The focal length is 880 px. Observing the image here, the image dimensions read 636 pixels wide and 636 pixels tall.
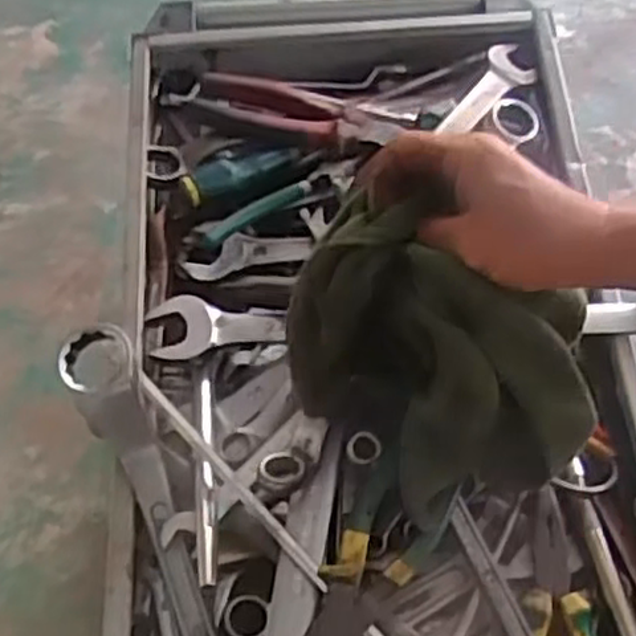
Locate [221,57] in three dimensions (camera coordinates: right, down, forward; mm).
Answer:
(-76, -208, 767)

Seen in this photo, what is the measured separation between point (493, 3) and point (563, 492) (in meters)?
0.447

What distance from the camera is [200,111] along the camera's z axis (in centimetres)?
70.0

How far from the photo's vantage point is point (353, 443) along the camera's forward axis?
528 millimetres

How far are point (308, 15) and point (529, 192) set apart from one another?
0.433m

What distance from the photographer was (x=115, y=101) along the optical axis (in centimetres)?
176.2

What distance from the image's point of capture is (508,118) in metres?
0.699

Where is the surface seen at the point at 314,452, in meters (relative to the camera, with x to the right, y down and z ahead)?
(-0.002, 0.083, 0.539)

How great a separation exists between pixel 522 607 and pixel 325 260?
235 mm

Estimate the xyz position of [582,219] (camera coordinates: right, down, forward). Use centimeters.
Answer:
(12.9, -4.7, 43.1)

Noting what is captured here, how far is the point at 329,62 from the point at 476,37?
125 mm

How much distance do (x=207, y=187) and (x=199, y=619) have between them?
1.076 feet

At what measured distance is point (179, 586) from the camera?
53.5cm

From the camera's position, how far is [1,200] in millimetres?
1686

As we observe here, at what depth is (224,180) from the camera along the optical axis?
2.296ft

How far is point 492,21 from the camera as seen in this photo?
30.24 inches

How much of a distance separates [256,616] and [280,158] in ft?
1.156

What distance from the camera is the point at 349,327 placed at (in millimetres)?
487
